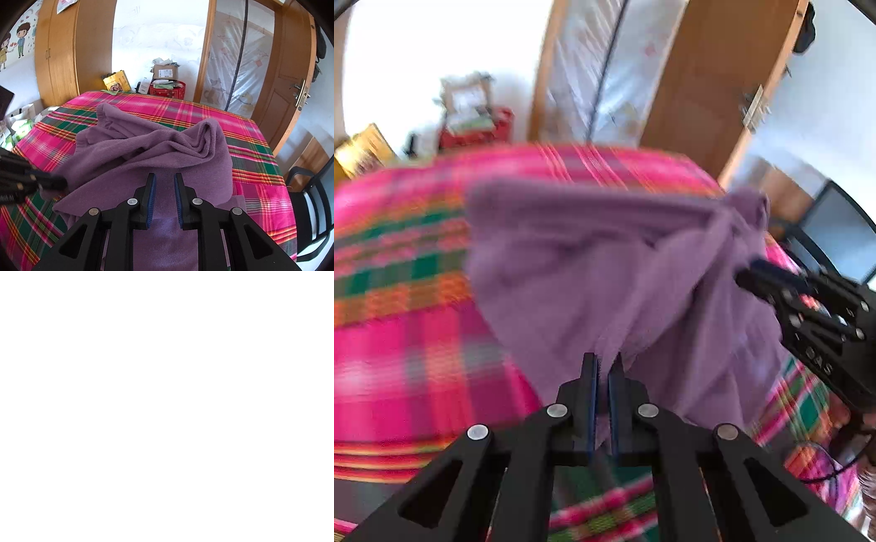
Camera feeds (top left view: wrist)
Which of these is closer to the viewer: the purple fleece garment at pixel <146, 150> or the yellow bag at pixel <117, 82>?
purple fleece garment
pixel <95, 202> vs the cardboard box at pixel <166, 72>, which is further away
cardboard box at pixel <166, 72>
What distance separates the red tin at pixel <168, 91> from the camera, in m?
0.992
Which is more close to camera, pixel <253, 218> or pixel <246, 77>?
pixel <253, 218>
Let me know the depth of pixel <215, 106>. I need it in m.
1.517
